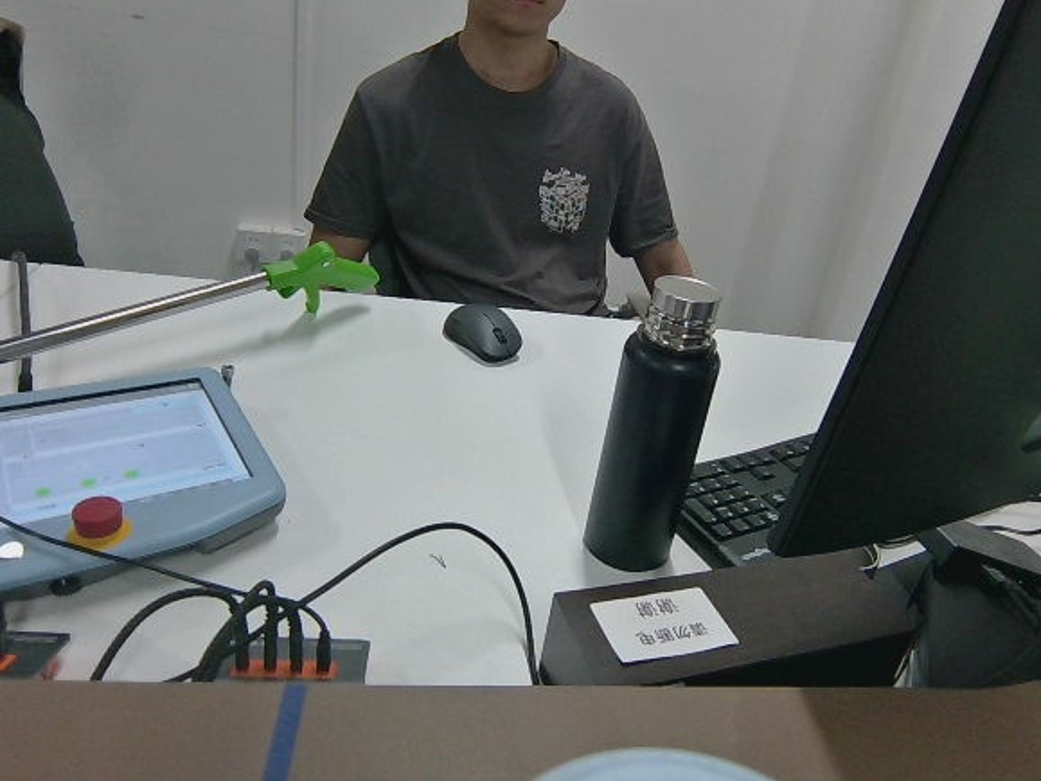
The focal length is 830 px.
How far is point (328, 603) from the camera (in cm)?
56.9
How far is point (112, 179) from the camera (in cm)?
205.3
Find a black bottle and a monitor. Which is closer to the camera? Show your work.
Black bottle: pixel (669, 368), depth ≈ 56.8 cm
Monitor: pixel (1013, 308), depth ≈ 43.3 cm
Depths: 43.3 < 56.8
Closer: monitor
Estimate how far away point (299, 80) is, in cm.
200.6
